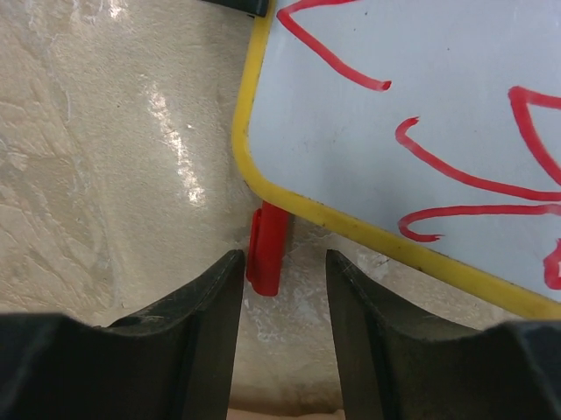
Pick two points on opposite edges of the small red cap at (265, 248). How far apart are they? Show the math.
Physical size ≈ 1.5 cm
Opposite edges: (249, 246), (284, 251)
Size in pixels = √((284 − 249)² + (251 − 246)²) = 35 px
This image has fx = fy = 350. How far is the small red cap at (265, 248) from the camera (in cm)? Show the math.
Distance = focal length × physical size / size in pixels = 350 × 1.5 / 35 = 15.0 cm
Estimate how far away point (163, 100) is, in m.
0.13
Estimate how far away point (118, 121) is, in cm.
13.0
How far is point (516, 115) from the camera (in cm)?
6.8
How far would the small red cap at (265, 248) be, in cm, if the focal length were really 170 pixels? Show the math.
Distance = focal length × physical size / size in pixels = 170 × 1.5 / 35 = 7.3 cm
